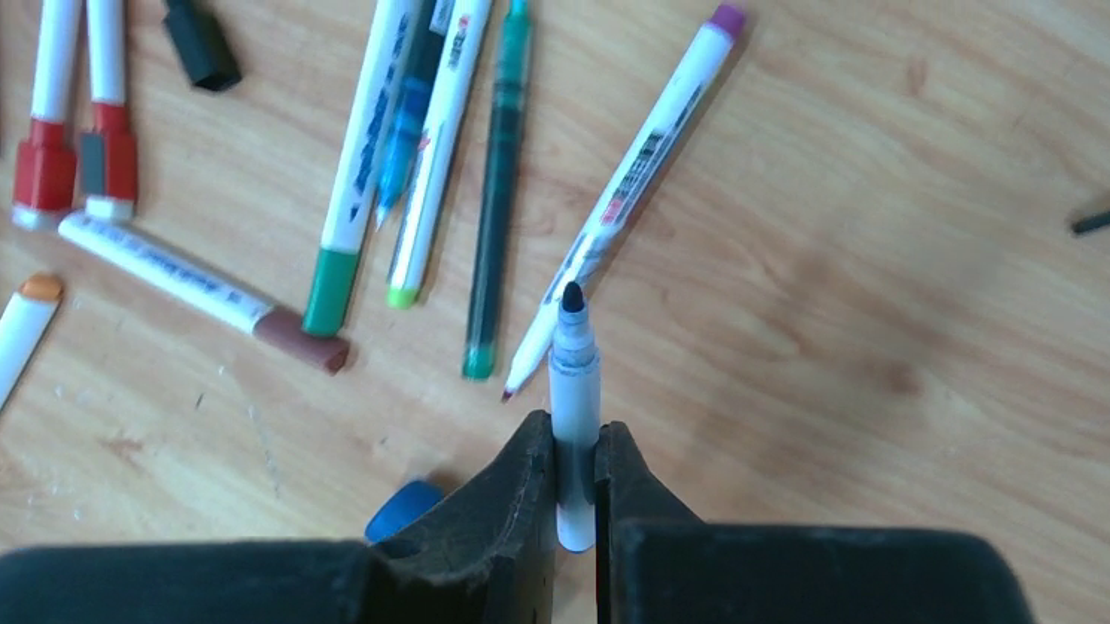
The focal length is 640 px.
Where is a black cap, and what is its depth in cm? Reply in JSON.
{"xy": [209, 63], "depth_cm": 20.5}
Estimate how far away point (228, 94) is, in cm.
21.8
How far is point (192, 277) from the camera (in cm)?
22.5
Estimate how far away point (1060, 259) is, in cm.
17.1
